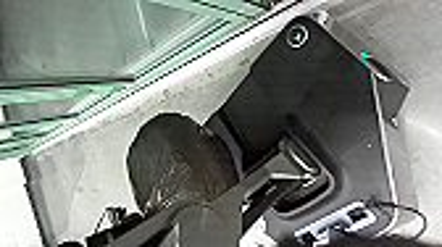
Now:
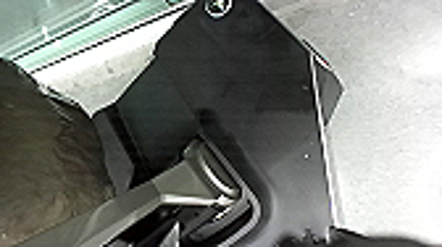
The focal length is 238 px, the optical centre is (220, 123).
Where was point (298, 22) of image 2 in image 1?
[374, 19]
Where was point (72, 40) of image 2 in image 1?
[180, 57]
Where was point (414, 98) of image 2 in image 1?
out of view
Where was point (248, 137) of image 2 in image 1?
[329, 137]
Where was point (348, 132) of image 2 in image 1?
[431, 117]
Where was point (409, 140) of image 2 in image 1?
out of view
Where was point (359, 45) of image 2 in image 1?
[441, 34]
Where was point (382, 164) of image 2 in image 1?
out of view
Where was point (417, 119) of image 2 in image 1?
out of view
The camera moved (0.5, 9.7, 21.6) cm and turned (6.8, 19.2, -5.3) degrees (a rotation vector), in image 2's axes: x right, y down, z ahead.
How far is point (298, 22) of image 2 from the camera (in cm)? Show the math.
Match in image 1: (374, 19)
Lens distortion: small
Corrected for the turn = (374, 19) rotated by (-6.8, -19.2, 5.3) degrees = (281, 72)
Shift in y = 72 - 22 = 50 px
Pixels from centre = 72 - 123 = -51 px
Depth = (focal length · move down - pixels from centre · move ahead) / shift = (238 · 9.7 - (-51) · 21.6) / 50 = (2308.6 - (-1101.6)) / 50 = 3410.2 / 50 = 68.2 cm
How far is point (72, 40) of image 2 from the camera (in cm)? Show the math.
Match in image 1: (180, 57)
Lens distortion: small
Corrected for the turn = (180, 57) rotated by (-6.8, -19.2, 5.3) degrees = (98, 73)
Shift in y = 73 - 40 = 33 px
Pixels from centre = 73 - 123 = -50 px
Depth = (focal length · move down - pixels from centre · move ahead) / shift = (238 · 9.7 - (-50) · 21.6) / 33 = (2308.6 - (-1080)) / 33 = 3388.6 / 33 = 102.7 cm
